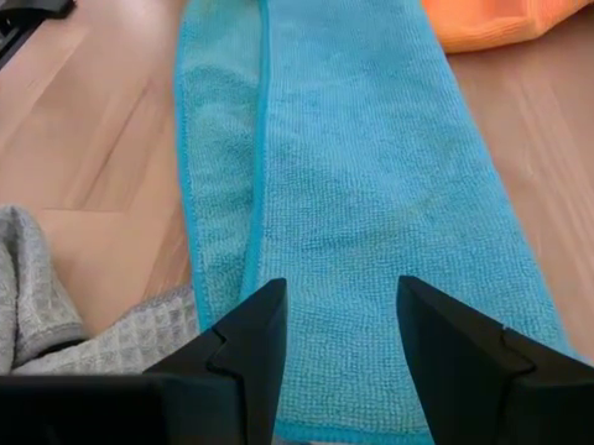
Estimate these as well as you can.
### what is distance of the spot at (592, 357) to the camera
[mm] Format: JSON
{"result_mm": 153}

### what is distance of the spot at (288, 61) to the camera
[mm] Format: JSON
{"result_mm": 269}

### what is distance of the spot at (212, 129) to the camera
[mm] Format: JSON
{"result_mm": 234}

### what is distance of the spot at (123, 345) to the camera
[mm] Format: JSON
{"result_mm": 153}

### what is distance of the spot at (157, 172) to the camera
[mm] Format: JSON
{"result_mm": 220}

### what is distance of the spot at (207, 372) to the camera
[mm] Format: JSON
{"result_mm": 58}

